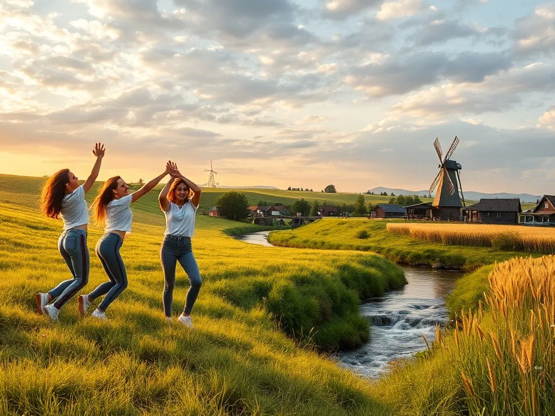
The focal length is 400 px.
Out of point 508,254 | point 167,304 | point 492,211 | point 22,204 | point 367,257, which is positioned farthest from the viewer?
point 492,211

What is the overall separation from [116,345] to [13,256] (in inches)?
338

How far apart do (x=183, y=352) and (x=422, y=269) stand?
2895 centimetres

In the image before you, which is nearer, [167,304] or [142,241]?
[167,304]

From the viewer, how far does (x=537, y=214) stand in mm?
75799

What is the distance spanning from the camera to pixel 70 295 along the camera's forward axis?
6.22 m

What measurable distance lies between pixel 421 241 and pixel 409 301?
23731mm

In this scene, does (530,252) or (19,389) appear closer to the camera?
(19,389)

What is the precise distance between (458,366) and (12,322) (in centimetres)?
637

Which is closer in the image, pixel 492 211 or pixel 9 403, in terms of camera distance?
pixel 9 403

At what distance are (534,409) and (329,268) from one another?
14.3 metres

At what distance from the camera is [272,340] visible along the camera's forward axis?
8.06 metres

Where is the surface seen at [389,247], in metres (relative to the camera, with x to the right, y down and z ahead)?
(10.92, 3.83, 39.56)

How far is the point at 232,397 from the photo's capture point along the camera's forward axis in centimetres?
460

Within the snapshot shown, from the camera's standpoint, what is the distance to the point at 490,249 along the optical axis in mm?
34844

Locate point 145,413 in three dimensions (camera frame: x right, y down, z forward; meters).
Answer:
(-1.32, 2.06, 3.88)

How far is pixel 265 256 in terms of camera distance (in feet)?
68.8

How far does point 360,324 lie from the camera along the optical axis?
13151 millimetres

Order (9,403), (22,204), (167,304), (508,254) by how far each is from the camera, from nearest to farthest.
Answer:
1. (9,403)
2. (167,304)
3. (508,254)
4. (22,204)

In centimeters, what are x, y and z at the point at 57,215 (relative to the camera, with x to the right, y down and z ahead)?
(-375, 13, 650)

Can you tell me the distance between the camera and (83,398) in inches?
152

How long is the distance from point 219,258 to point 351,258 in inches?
335

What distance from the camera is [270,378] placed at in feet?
17.5
